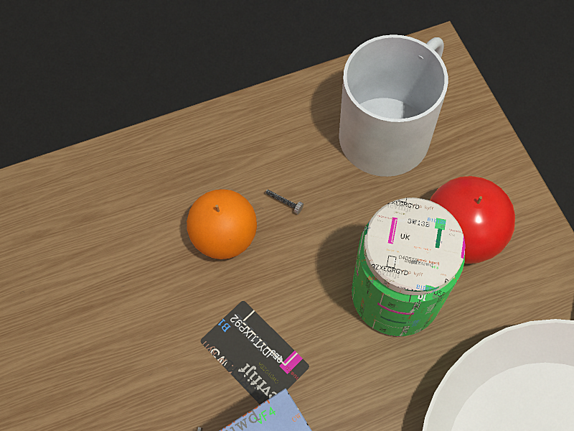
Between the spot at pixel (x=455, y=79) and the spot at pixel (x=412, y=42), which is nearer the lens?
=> The spot at pixel (x=412, y=42).
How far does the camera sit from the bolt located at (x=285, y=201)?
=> 26.7 inches.
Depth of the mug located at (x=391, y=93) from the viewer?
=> 28.2 inches.
